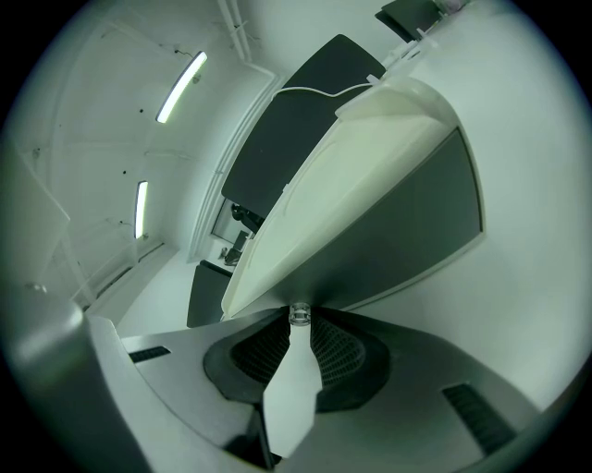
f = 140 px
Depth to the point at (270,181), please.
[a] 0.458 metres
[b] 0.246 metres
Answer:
[a] 0.458 metres
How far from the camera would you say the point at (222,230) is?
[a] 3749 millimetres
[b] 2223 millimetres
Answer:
[a] 3749 millimetres
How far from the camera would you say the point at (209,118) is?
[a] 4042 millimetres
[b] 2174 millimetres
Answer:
[b] 2174 millimetres
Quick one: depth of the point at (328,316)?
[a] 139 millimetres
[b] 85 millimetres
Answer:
[b] 85 millimetres
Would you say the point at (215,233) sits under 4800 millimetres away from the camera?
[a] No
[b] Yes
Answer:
[b] Yes
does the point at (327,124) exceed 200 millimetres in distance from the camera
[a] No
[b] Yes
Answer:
[b] Yes
